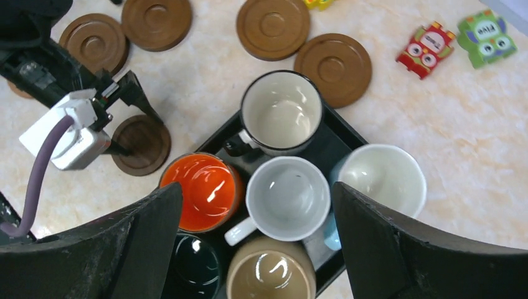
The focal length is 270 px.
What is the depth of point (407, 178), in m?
0.267
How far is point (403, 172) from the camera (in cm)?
26.9
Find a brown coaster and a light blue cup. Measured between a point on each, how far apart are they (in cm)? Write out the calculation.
Brown coaster: at (332, 60), depth ≈ 38.4 cm
Light blue cup: at (378, 169), depth ≈ 29.3 cm
Difference across the image ≈ 15.2 cm
Depth difference = 38.4 - 29.3 = 9.1 cm
Total distance = √(difference across the image² + depth difference²) = √(15.2² + 9.1²) = 17.7 cm
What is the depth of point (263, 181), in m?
0.313
